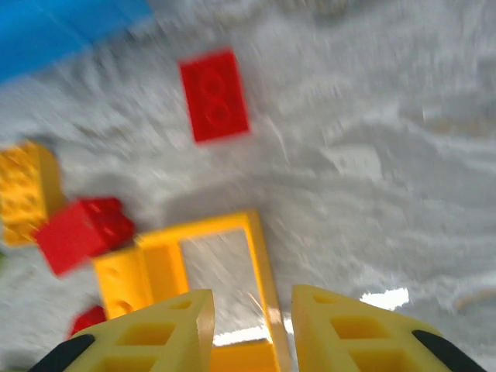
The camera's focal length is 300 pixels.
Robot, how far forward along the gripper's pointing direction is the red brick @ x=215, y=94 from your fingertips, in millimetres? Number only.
102

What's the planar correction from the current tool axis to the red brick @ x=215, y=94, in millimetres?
left by 19 / up by 47

